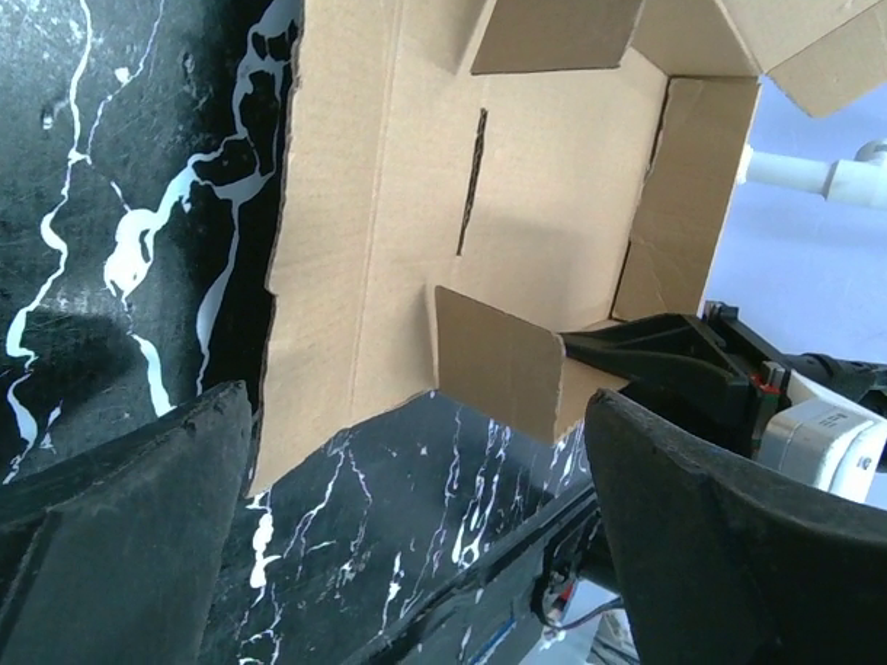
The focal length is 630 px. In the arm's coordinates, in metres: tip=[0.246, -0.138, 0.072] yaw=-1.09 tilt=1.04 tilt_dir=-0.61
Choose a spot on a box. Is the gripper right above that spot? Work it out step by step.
Box: at (524, 101)
Where the gripper would land: (289, 349)
Gap right in the picture ≈ 0.162 m
Gap up in the picture ≈ 0.046 m
Picture right, in the arm's axes = (cos(yaw), sin(yaw)) = (cos(-1.09), sin(-1.09)) = (0.462, -0.887)
Picture up, in the arm's axes = (-sin(yaw), cos(yaw)) = (0.887, 0.462)
Move = gap right * picture right + gap up * picture up = 0.162 * (0.462, -0.887) + 0.046 * (0.887, 0.462) = (0.116, -0.122) m
Target = tip + move = (0.246, -0.138) + (0.116, -0.122) = (0.362, -0.260) m
Length of the move = sqrt(0.116^2 + (-0.122)^2) = 0.168 m
Lined up (within 0.02 m)? 0.168 >= 0.02, so no
